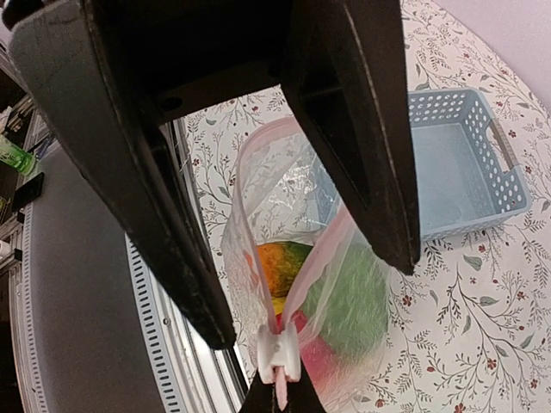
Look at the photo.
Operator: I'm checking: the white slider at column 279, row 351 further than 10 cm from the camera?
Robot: No.
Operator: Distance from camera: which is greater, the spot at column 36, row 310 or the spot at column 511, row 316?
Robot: The spot at column 36, row 310.
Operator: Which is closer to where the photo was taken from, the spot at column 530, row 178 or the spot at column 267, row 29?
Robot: The spot at column 267, row 29.
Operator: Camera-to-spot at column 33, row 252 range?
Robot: 54.1 cm.
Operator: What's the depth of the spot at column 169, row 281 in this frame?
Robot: 5.1 cm.
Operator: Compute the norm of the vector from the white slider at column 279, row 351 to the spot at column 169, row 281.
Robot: 4.0 cm.
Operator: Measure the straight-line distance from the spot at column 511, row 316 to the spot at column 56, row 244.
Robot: 85.9 cm.
